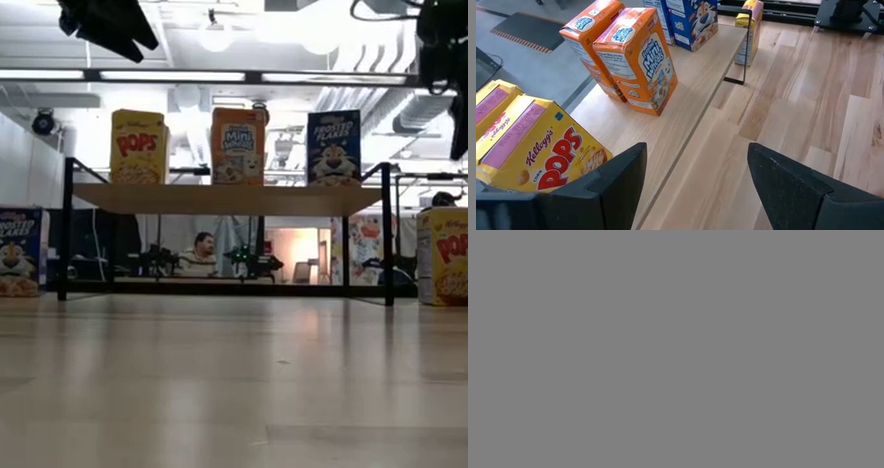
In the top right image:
Q1. tcp to the yellow box at <534, 150> along the approach axis, how far
[mm] Just the number.
A1. 60

Q2. What's the move from fingertips to the orange boxes at <636, 58>, per gripper axis? [mm] Just the number. Use signs: + is right and down and forward.
A2. -59, -39, 131

Q3. which way to nudge the arm for the yellow box at <534, 150>, left or right
A3. left

